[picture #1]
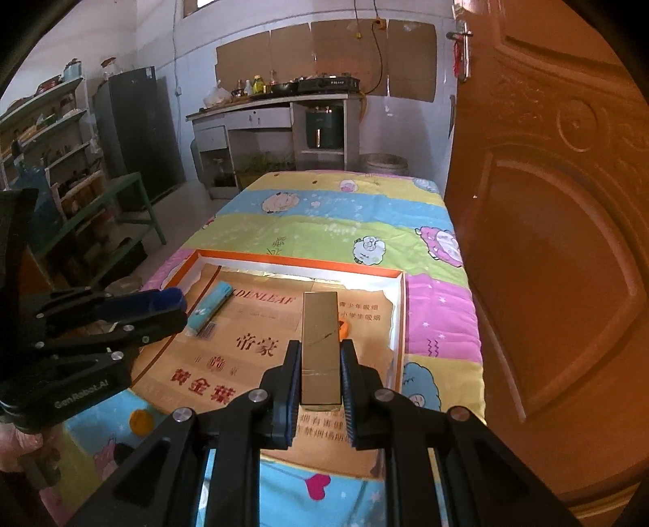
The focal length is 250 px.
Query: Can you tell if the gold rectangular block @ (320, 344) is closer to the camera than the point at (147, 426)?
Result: yes
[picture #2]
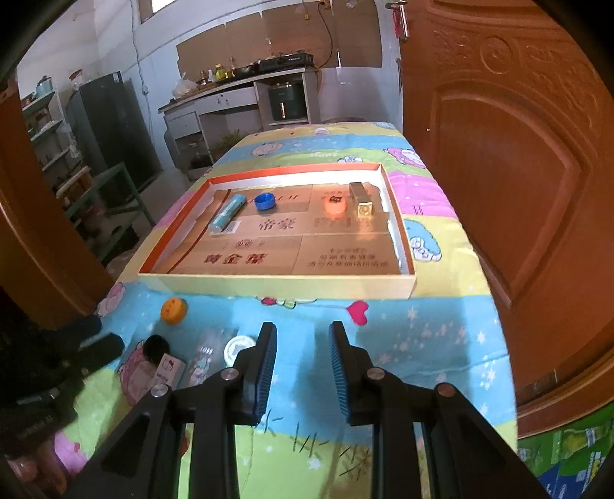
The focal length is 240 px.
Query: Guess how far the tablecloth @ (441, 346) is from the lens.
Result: 0.166 meters
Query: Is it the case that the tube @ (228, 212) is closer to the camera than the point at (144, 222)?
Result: yes
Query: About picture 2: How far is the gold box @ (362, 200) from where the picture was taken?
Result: 0.283 meters
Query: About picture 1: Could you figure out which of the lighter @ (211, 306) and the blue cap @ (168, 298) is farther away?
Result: the lighter
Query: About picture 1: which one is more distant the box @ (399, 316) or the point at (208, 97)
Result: the point at (208, 97)
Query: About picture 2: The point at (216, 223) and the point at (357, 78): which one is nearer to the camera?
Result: the point at (216, 223)
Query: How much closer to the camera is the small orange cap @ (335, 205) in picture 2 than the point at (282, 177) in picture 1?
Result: 0.356 meters
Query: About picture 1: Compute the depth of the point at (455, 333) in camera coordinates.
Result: 0.254 meters
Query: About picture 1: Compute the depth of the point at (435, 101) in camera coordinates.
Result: 1.267 meters
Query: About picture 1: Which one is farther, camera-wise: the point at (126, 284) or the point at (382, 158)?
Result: the point at (382, 158)
